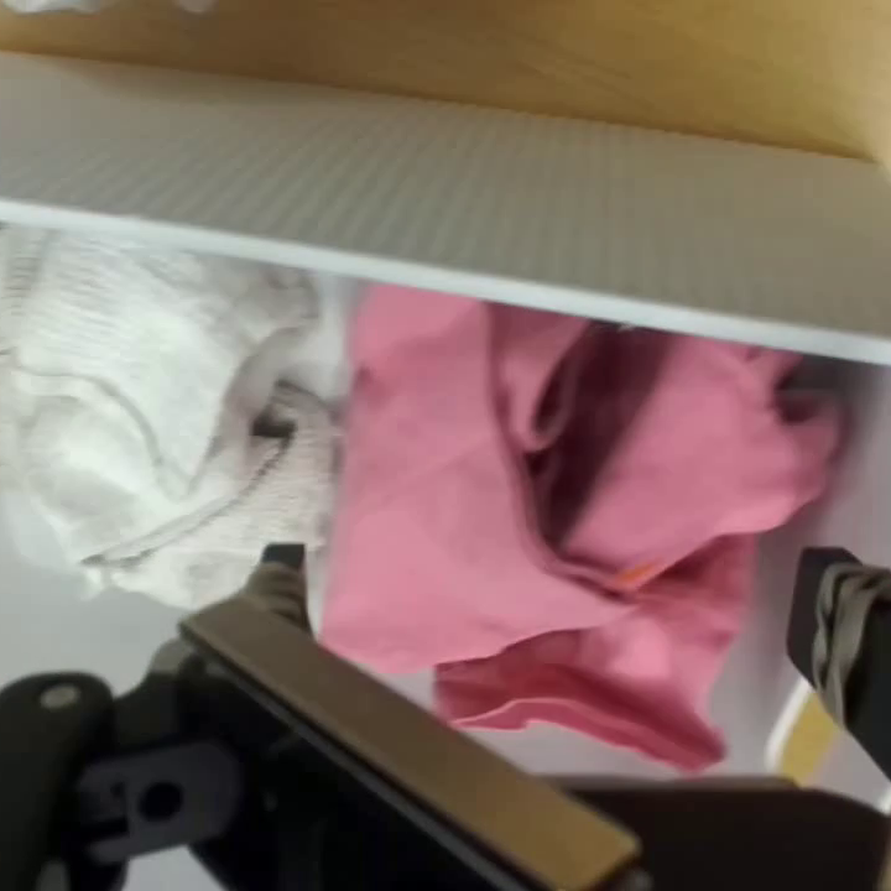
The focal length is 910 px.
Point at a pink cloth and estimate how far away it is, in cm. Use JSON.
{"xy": [583, 453], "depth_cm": 27.5}
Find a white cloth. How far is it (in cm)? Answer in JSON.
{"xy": [56, 363], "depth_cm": 34.3}
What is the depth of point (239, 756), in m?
0.106
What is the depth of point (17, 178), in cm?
20.2
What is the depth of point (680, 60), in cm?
28.8
